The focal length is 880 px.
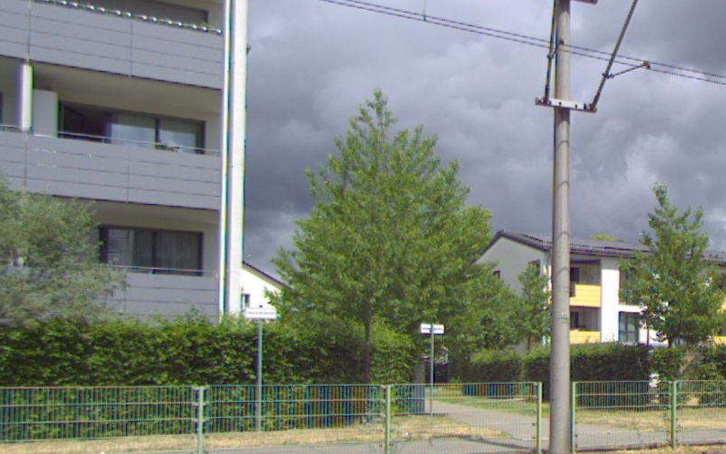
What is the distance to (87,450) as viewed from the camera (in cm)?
1320

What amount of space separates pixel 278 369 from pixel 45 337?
405 cm

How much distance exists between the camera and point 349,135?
27.3 metres

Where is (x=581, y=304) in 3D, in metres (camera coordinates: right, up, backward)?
(13.79, -4.59, -54.82)

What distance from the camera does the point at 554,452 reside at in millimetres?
12985

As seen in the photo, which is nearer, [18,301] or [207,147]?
[18,301]

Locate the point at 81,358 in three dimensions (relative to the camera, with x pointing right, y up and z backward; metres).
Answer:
(-4.80, -2.27, -16.84)

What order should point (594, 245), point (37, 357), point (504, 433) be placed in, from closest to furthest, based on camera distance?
point (504, 433)
point (37, 357)
point (594, 245)

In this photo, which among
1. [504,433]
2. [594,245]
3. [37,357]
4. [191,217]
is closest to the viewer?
[504,433]

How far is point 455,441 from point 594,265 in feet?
138

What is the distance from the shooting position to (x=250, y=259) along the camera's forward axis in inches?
3150

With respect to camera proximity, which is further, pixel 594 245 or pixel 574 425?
pixel 594 245

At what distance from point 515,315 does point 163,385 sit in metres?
27.7

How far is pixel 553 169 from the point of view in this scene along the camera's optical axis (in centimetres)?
1383

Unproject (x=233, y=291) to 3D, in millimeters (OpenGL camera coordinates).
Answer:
(-2915, -1499, -21905)

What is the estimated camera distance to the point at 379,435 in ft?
41.8

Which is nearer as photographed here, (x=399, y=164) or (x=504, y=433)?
(x=504, y=433)

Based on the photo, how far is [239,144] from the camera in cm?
2247

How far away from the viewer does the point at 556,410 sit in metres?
13.3

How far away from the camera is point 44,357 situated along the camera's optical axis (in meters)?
16.7

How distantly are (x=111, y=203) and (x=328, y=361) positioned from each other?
23.0ft

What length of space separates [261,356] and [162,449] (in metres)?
6.08

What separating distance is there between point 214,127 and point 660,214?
42.0 feet
